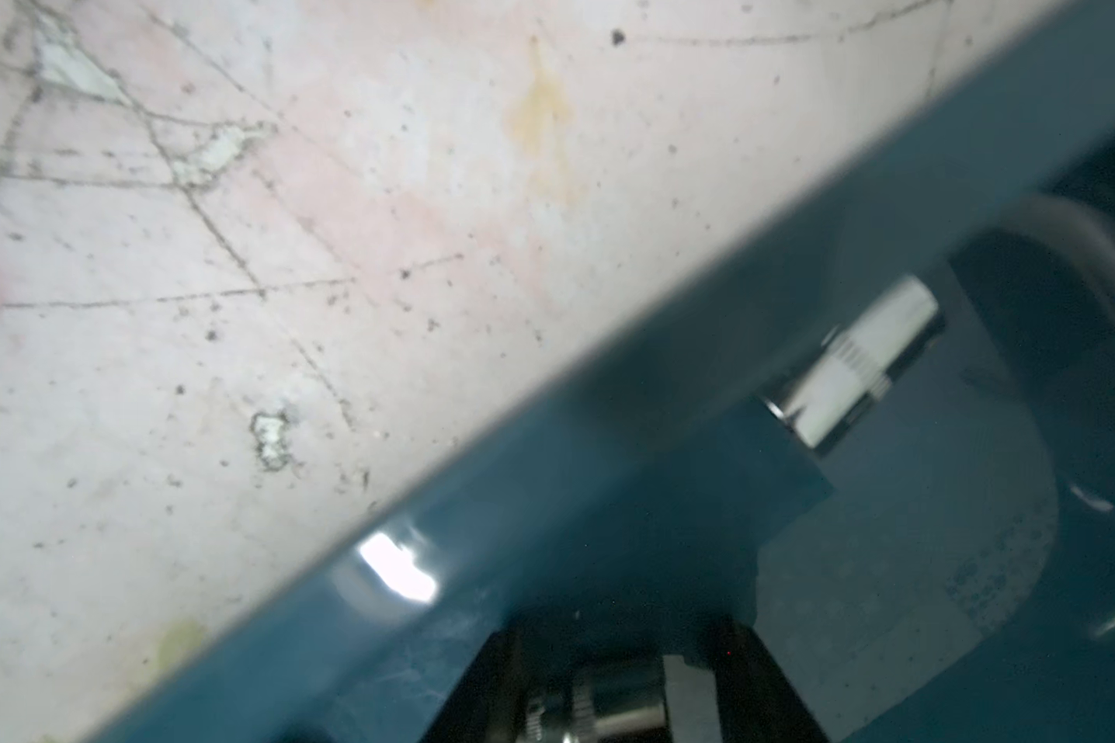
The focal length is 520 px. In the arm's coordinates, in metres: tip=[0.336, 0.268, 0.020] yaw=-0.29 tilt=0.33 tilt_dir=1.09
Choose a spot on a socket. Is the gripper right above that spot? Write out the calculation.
Socket: pixel (596, 730)
Spot straight below the gripper: (617, 659)
Offset right in the picture ≈ -0.004 m
Offset up in the picture ≈ -0.007 m
Picture right, in the arm's axes = (cos(yaw), sin(yaw)) = (cos(-0.29), sin(-0.29)) = (0.958, -0.286)
Picture up, in the arm's axes = (-sin(yaw), cos(yaw)) = (0.286, 0.958)
Move = offset right · picture right + offset up · picture up = -0.004 · (0.958, -0.286) + (-0.007) · (0.286, 0.958) = (-0.006, -0.006) m
Target = tip + move = (0.336, 0.268) + (-0.006, -0.006) = (0.330, 0.262) m
Distance to move = √((-0.006)² + (-0.006)²) = 0.008 m
Lined up (within 0.02 m)? 0.008 < 0.02, so yes
